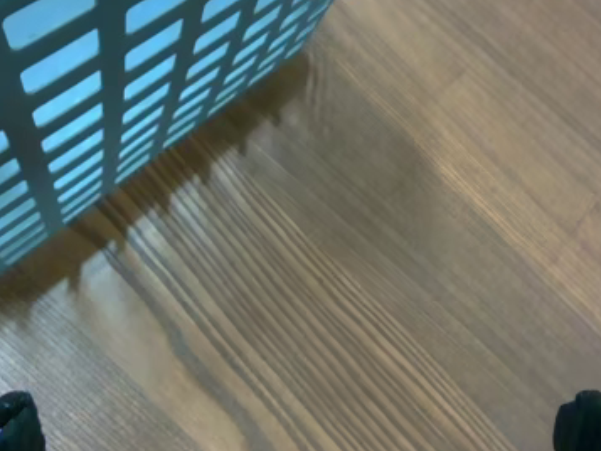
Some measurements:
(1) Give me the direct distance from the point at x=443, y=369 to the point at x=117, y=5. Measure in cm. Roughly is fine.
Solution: ~32 cm
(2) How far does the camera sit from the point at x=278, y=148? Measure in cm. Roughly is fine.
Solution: ~41 cm
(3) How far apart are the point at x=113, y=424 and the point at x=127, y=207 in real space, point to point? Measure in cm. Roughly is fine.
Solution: ~14 cm
